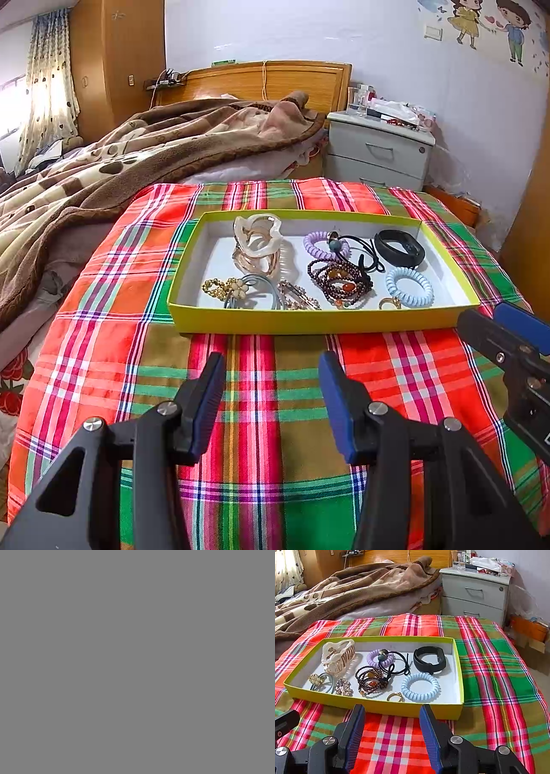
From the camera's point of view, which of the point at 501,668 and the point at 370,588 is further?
the point at 370,588

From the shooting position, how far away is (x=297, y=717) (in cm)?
13.1

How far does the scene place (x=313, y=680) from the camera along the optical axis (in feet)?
0.830

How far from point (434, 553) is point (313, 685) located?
1344 millimetres

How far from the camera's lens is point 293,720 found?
0.407 ft

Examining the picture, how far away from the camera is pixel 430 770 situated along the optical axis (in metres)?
0.150

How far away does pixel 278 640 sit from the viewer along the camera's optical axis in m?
0.432

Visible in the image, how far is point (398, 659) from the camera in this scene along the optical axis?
30.1 cm

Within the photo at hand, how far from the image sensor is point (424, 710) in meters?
0.110

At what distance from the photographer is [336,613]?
1.886 feet

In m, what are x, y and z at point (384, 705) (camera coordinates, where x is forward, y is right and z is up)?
(0.192, -0.033, -0.053)

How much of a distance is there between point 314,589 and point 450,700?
1407mm

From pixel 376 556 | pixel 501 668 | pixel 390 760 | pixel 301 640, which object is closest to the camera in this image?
pixel 390 760

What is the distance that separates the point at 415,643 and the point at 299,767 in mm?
276

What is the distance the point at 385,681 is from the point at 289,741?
176 mm

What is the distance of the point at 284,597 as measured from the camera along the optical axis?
5.481 feet

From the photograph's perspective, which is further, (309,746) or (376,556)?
(376,556)

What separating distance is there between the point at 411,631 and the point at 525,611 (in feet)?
3.203

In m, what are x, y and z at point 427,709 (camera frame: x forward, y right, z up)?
(0.109, 0.011, -0.033)

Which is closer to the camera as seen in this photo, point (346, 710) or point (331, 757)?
point (331, 757)

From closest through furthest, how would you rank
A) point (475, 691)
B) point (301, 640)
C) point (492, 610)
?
point (475, 691)
point (301, 640)
point (492, 610)

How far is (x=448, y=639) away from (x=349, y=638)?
0.197 m

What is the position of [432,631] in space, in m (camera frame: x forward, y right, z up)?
(0.371, 0.046, 0.069)
